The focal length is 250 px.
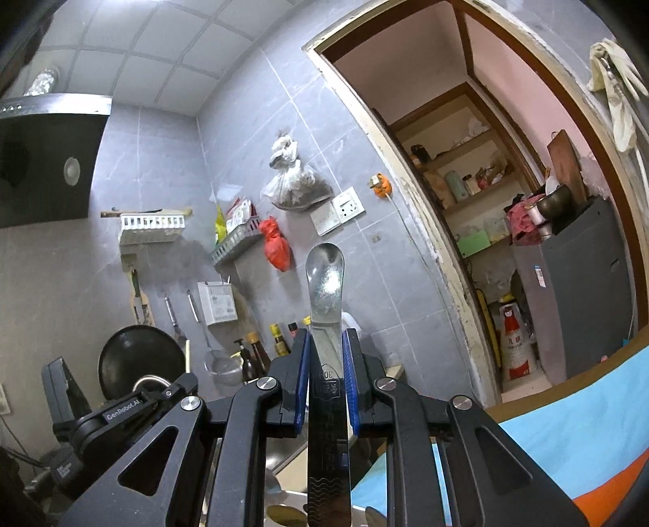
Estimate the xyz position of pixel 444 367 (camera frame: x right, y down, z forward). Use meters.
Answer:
(0.354, 0.279, 0.619)

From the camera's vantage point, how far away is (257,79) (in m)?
0.884

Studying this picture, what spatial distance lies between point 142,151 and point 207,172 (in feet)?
1.233

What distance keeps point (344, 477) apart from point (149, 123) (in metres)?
1.498

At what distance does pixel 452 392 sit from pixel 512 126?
1778 millimetres

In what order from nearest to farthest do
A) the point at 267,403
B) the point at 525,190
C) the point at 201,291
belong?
the point at 267,403 < the point at 201,291 < the point at 525,190

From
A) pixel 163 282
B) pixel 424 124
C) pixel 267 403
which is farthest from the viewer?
pixel 424 124

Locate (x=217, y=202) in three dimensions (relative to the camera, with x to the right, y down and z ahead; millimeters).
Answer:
(-498, -327, 1084)

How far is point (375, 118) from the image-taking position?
27.04 inches

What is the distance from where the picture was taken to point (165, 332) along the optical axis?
0.697 metres

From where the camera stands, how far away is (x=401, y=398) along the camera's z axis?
69 mm

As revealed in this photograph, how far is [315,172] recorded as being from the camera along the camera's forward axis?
733 mm

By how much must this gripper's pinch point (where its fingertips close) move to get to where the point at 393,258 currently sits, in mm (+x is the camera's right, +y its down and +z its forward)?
(198, -72, 550)

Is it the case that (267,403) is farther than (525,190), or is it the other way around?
(525,190)

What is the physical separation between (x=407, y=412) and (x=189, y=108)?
5.476 feet

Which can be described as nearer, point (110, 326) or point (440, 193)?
point (110, 326)

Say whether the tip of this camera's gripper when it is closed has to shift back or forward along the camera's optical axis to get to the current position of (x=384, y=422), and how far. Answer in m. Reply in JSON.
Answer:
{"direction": "back", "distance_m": 0.065}

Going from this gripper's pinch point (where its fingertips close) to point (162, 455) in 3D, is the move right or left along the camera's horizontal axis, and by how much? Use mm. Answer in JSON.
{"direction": "left", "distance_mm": 48}

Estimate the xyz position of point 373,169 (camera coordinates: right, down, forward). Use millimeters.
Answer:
(150, -297, 677)

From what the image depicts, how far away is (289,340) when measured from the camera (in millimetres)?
902

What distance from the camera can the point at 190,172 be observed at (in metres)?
1.032

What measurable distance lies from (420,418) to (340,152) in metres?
0.785

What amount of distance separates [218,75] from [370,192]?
1.146 meters

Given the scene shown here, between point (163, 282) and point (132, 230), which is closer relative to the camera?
point (132, 230)

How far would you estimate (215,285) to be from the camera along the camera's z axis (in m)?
0.853

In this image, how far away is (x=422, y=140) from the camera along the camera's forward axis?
1768mm

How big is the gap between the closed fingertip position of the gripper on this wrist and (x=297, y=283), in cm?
74.6
